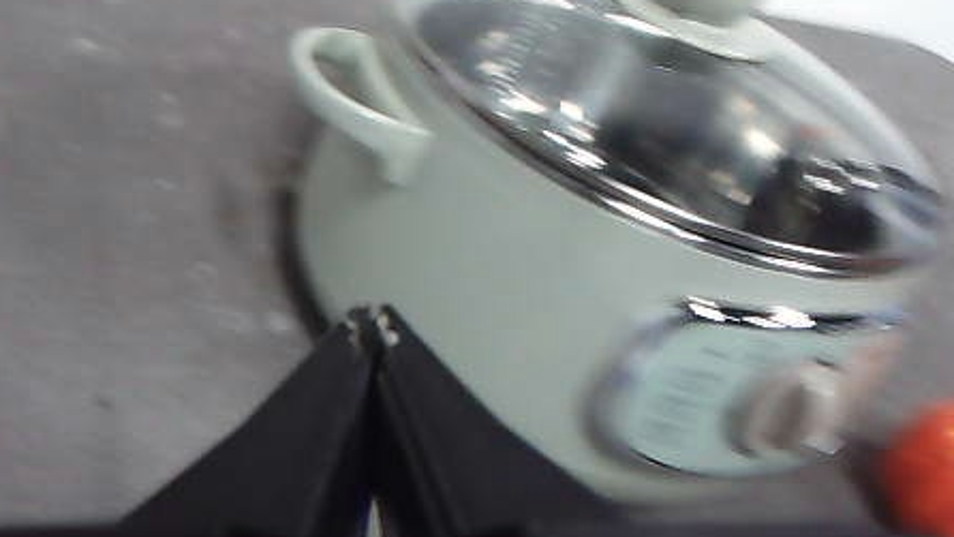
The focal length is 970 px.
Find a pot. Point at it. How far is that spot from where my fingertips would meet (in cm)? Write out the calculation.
Where the fingertips would meet: pixel (370, 338), depth ≈ 13.3 cm
Pot: pixel (627, 206), depth ≈ 30.1 cm
Forward = object depth - fingertip depth = 30.1 - 13.3 = 16.8 cm
Right of the fingertips ≈ 8.0 cm
Down from the fingertips ≈ -0.7 cm
Straight-line distance = sqrt(forward^2 + right^2 + down^2) = sqrt(16.8^2 + 8.0^2 + (-0.7)^2) = 18.6 cm
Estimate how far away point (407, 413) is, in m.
0.099
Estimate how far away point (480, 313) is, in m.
0.335
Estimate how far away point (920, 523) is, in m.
0.411
